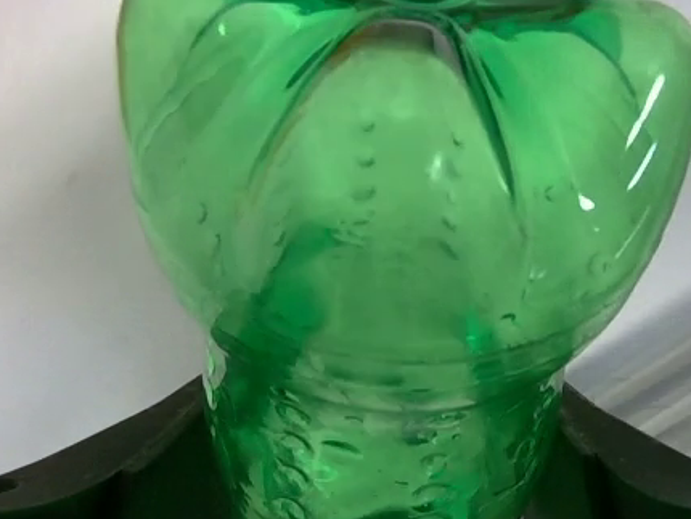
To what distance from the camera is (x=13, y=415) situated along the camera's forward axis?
233 mm

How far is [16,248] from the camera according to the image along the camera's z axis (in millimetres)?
212

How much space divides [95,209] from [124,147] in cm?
2.3

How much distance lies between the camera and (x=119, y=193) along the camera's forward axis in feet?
0.690

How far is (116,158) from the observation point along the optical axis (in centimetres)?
20.6

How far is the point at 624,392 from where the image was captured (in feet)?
0.861

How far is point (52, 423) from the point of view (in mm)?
236

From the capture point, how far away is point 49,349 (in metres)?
0.226

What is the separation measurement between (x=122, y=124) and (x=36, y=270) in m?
0.058

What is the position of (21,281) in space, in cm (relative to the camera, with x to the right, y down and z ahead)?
(-10.6, 0.8, 21.6)

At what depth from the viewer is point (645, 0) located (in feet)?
0.673

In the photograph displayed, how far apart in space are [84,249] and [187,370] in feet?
0.181

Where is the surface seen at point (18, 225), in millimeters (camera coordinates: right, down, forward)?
(-103, -10, 210)

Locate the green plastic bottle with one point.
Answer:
(402,214)
